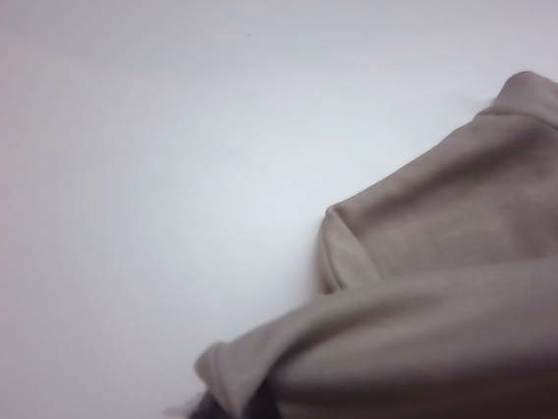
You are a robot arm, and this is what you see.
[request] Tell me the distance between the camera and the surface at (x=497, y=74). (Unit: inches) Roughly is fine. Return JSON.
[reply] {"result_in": 9}
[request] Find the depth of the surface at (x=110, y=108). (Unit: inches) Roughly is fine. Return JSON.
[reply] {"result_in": 8}
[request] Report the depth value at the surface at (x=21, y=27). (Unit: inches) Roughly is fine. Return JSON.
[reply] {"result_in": 9}
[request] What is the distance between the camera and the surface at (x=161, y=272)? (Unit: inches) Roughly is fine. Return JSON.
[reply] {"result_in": 7}
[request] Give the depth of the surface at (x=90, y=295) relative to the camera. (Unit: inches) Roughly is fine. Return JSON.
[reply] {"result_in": 7}
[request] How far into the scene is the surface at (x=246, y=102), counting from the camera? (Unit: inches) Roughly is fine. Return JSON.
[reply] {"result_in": 9}
